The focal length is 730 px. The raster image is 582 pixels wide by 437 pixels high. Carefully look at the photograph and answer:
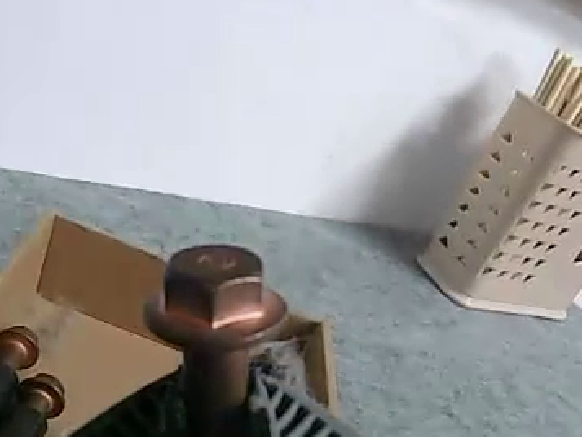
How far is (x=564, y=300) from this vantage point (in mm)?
691

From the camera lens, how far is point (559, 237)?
2.099 ft

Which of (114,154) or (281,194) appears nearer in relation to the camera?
(114,154)

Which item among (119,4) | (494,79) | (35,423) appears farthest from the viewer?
(494,79)

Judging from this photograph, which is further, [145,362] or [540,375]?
[540,375]

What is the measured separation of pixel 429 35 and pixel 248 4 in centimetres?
16.9

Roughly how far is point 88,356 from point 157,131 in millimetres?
225

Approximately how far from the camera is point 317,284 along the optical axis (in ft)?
1.839

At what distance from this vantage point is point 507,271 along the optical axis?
0.641 metres

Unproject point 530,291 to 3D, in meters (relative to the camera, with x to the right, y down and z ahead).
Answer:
(0.211, 0.065, 0.665)

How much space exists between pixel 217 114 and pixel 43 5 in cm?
15.2

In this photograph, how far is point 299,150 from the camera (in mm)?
615

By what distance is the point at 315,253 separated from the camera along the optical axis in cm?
61.3

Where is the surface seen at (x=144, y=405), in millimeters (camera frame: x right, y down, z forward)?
(-23, 30, 114)

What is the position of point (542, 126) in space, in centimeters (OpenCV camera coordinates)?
(19.7, -7.2, 60.5)

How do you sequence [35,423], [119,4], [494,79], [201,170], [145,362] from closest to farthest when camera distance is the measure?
[35,423], [145,362], [119,4], [201,170], [494,79]

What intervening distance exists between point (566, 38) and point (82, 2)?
44.3 cm

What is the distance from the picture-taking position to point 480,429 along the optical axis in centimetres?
47.2

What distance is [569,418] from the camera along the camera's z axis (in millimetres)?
541

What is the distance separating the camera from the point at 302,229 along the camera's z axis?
25.49 inches

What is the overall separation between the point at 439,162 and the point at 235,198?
0.209 metres

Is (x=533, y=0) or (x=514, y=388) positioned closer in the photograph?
(x=514, y=388)

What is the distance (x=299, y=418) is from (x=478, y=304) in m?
0.562
